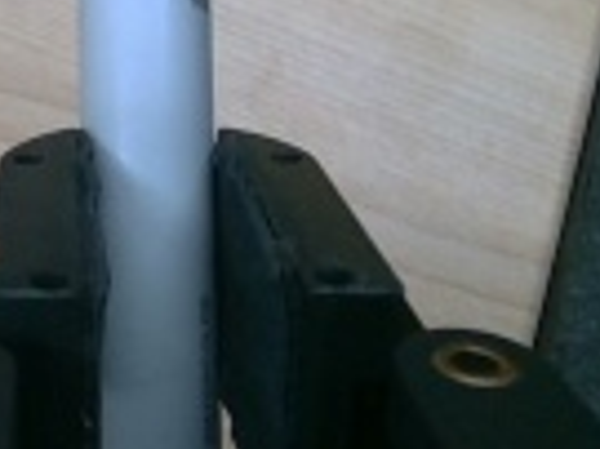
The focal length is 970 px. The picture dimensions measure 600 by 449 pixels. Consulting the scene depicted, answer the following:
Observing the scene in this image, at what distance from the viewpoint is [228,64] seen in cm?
22.1

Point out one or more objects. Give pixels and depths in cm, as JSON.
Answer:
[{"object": "blue marker", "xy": [148, 122], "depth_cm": 10.5}]

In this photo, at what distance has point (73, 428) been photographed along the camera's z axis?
7.6 centimetres

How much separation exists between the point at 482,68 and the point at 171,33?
137 millimetres

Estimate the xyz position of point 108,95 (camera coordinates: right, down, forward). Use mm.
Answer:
(-22, -15, 108)

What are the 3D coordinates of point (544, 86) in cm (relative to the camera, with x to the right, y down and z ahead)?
(5.3, -3.2, 23.5)

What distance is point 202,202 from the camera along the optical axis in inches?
4.23

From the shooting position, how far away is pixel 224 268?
0.104 meters

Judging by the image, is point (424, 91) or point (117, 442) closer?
point (117, 442)

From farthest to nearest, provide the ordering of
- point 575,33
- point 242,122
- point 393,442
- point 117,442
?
point 575,33 > point 242,122 > point 117,442 > point 393,442

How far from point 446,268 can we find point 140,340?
0.424 ft

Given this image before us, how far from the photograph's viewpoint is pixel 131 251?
102 mm

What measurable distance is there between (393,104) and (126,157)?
129 millimetres

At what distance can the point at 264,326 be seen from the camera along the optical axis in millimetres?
86

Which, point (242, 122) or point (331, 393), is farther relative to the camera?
point (242, 122)

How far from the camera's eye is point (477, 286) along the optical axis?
221 millimetres

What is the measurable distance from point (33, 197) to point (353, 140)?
5.53 inches

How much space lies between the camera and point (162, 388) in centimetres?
10.0
